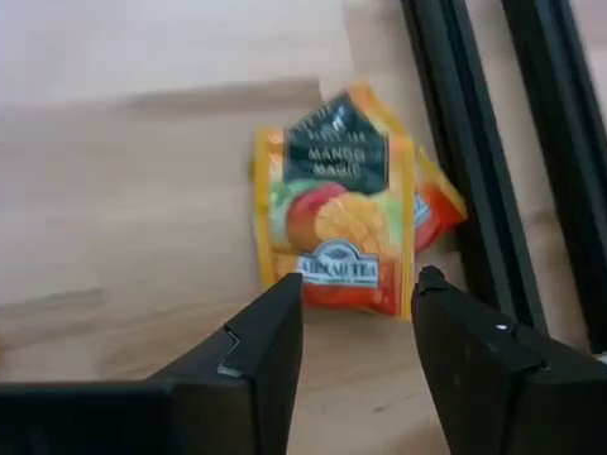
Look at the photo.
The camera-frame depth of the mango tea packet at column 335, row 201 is 17.5 centimeters.
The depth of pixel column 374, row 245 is 17.3 centimeters.
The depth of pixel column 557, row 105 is 19.3 centimeters.
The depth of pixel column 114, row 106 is 17.9 centimeters.
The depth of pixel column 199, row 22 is 18.9 centimeters.
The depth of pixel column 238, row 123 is 18.6 centimeters.
